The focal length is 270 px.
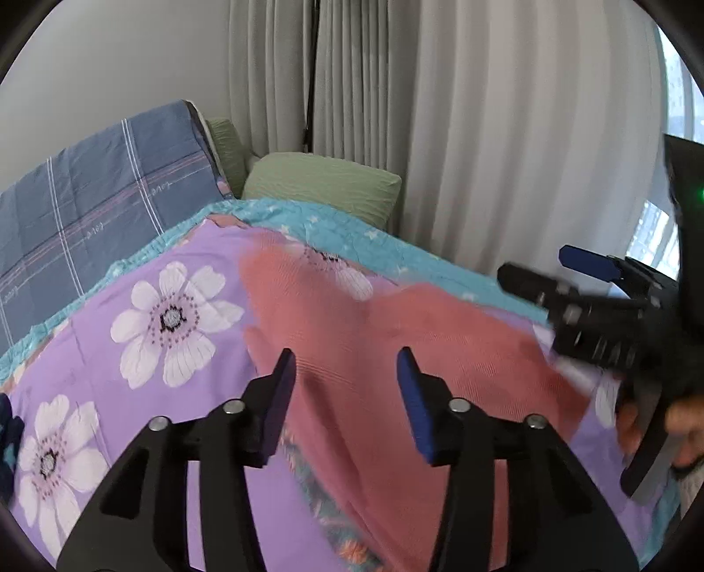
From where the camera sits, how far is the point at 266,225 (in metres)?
0.564

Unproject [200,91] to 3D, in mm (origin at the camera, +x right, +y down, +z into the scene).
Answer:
(-667, -866, 834)

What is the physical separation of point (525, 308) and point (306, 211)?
48.5 cm

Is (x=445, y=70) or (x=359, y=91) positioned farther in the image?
(x=359, y=91)

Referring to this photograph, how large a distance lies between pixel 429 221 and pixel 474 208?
157mm

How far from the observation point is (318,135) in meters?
0.830

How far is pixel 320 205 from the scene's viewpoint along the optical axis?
621mm

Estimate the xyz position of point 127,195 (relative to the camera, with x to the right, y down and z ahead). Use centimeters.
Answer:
(-67.4, -27.3, 57.8)

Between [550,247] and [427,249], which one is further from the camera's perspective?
[427,249]

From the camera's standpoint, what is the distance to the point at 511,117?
0.497 meters

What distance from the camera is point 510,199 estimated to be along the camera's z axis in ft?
2.028

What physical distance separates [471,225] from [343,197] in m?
0.389

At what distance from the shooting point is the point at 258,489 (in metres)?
0.162

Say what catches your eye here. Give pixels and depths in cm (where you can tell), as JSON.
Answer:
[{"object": "purple flowered bedspread", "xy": [176, 317], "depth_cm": 36.3}, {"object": "green pillow", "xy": [321, 185], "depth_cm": 67.5}, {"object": "coral-red knit garment", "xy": [392, 350]}, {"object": "blue plaid quilt", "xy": [88, 198]}]

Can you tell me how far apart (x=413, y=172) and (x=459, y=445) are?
2.585 ft

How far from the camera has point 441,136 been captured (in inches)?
25.51

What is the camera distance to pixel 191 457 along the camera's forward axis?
0.061 metres

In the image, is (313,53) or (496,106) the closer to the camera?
(496,106)
